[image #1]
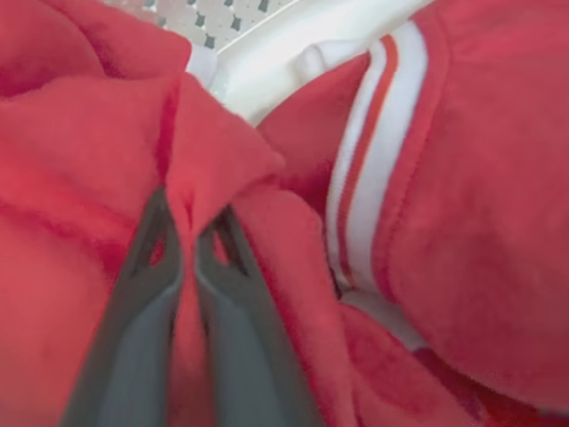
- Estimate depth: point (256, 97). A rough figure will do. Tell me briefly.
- 20 cm, roughly.
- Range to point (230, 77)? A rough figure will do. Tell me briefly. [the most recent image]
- Somewhere near 20 cm.
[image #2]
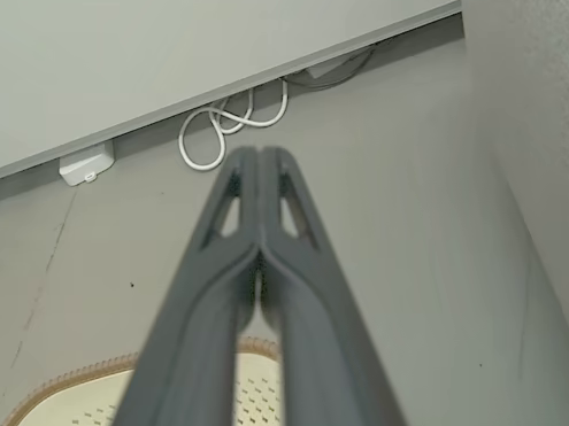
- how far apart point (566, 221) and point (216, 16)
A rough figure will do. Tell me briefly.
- Looks like 58 cm.
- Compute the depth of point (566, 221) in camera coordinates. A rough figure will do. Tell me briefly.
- 33 cm or so.
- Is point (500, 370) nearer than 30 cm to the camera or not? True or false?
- false
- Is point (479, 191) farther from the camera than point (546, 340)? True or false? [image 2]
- true
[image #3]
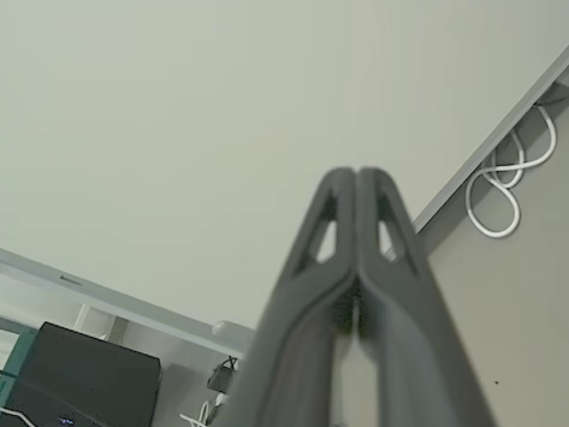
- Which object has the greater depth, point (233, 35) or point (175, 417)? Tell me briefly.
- point (175, 417)
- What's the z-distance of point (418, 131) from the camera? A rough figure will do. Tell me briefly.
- Point (418, 131) sits about 82 cm away.
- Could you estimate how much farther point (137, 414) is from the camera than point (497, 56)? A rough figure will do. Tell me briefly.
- By about 156 cm.
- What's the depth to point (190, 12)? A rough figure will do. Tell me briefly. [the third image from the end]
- It's roughly 16 cm from the lens.
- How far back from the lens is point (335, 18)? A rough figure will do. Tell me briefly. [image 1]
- Around 20 cm.
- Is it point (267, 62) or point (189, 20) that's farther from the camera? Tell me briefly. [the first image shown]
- Point (267, 62) lies farther out.
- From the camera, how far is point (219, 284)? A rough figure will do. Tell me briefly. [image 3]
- The depth is 102 cm.
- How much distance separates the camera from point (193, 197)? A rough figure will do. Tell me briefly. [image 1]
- I'd estimate 9 cm.
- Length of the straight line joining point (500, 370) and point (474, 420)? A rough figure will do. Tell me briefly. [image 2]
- My estimate is 5 cm.
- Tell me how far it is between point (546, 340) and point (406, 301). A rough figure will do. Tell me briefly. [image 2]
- They're about 14 cm apart.
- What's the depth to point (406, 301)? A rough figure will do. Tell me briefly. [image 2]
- 61 cm or so.
